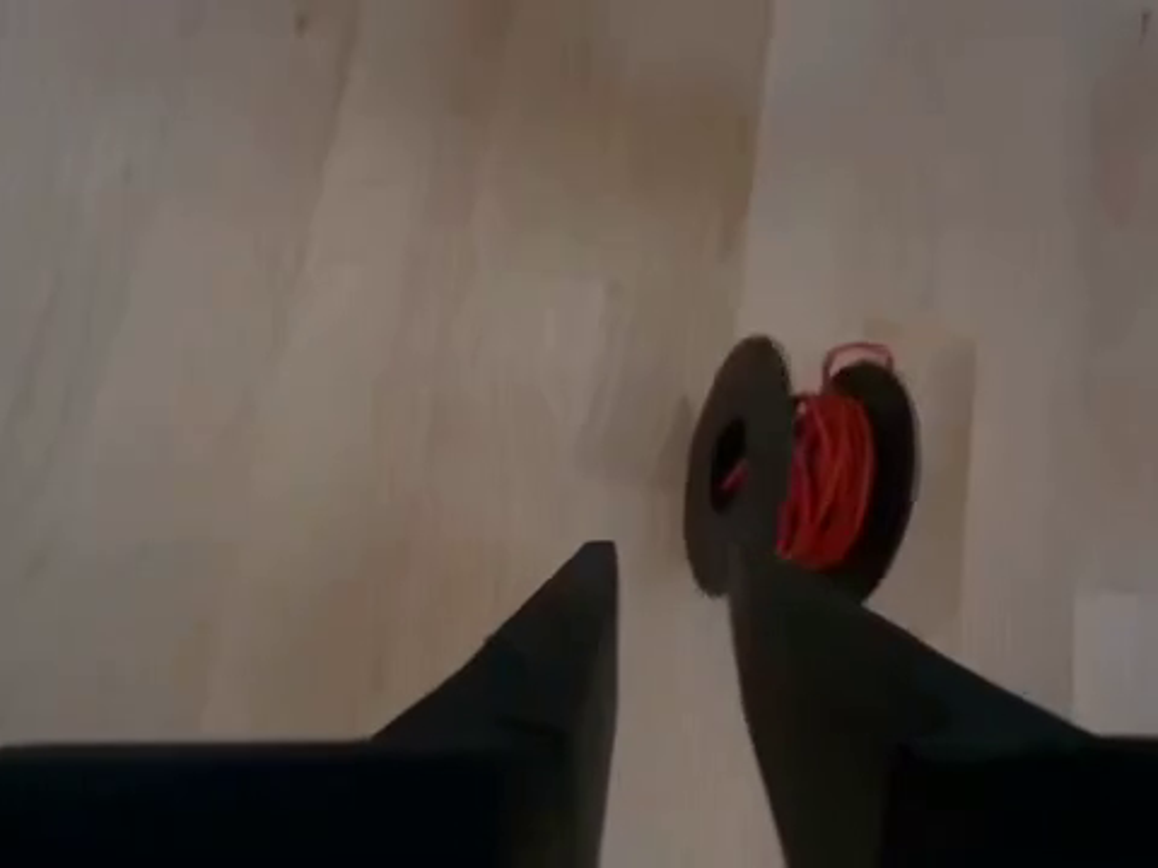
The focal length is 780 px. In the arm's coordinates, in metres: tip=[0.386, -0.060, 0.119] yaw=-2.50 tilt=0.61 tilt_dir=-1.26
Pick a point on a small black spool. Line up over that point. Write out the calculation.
Small black spool: at (746, 413)
Spot straight below the gripper: (550, 600)
Gap right in the picture ≈ 0.045 m
Gap up in the picture ≈ 0.046 m
Picture right, in the arm's axes = (cos(yaw), sin(yaw)) = (cos(-2.50), sin(-2.50)) = (-0.801, -0.598)
Picture up, in the arm's axes = (-sin(yaw), cos(yaw)) = (0.598, -0.801)
Move = gap right * picture right + gap up * picture up = 0.045 * (-0.801, -0.598) + 0.046 * (0.598, -0.801) = (-0.009, -0.064) m
Target = tip + move = (0.386, -0.060) + (-0.009, -0.064) = (0.377, -0.124) m
Distance to move = sqrt((-0.009)^2 + (-0.064)^2) = 0.065 m
Lined up already (within 0.02 m)? 0.065 >= 0.02, so no
